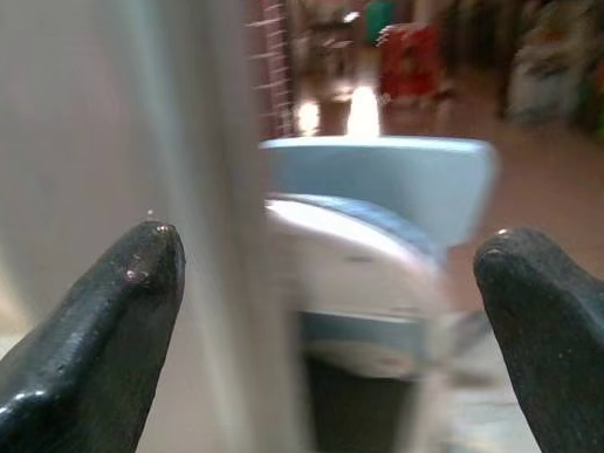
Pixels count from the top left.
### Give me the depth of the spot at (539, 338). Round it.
about 8 cm

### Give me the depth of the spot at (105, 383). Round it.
about 6 cm

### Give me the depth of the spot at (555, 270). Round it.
about 8 cm

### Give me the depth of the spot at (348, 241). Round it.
about 33 cm

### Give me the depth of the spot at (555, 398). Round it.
about 7 cm

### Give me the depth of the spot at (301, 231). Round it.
about 34 cm

